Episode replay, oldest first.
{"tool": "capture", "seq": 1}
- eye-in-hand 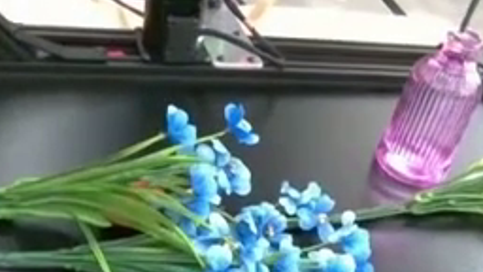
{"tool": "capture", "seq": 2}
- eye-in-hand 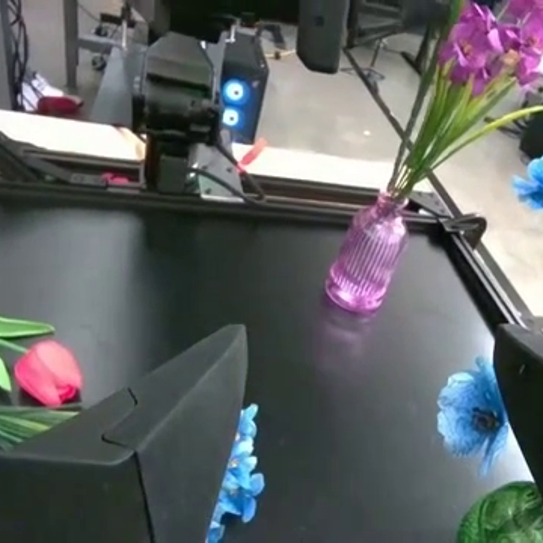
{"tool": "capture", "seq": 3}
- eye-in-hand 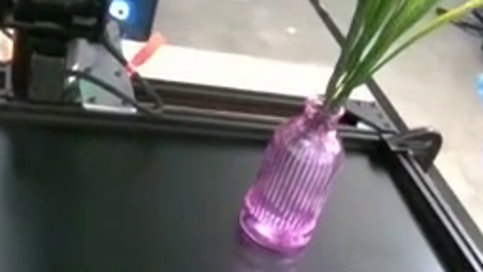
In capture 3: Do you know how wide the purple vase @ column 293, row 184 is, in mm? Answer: ~58 millimetres
